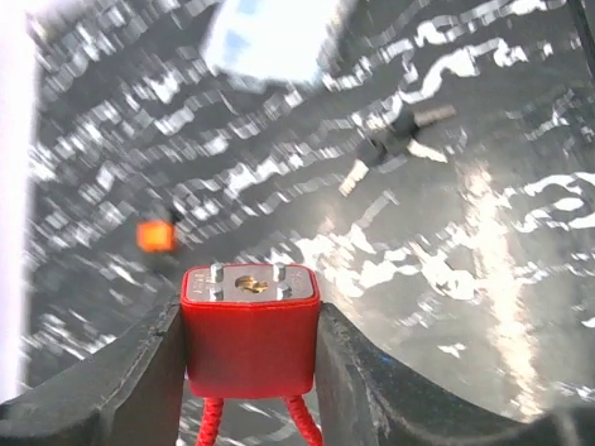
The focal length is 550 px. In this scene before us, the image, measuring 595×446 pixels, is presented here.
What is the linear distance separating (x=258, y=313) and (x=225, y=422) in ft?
1.326

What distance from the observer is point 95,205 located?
0.684 meters

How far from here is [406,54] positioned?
48.4 centimetres

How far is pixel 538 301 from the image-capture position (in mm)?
378

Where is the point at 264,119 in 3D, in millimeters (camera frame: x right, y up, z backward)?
(-34, 104, -557)

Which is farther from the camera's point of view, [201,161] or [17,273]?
[17,273]

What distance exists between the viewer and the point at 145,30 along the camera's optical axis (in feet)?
2.331

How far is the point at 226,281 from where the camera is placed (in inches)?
5.23

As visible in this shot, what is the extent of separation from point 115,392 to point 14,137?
85.6 centimetres

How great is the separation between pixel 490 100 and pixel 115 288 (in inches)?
17.40

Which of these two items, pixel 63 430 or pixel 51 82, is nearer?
pixel 63 430

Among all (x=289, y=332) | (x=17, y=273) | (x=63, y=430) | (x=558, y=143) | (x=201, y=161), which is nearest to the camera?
(x=63, y=430)

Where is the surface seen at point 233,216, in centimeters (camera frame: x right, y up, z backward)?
(-6.6, 0.6, -54.9)

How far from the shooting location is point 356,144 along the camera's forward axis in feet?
1.602

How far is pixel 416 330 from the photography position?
1.371 feet

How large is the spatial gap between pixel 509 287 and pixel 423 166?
0.117m

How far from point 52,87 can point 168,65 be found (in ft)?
0.860

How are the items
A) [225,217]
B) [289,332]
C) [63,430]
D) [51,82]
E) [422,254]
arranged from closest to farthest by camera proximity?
1. [63,430]
2. [289,332]
3. [422,254]
4. [225,217]
5. [51,82]

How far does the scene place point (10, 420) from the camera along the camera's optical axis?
0.065 metres

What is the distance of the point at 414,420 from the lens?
0.229ft

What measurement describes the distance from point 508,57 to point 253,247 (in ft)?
0.880

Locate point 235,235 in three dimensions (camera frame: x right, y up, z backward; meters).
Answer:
(-0.062, -0.013, -0.541)

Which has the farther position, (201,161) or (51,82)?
(51,82)
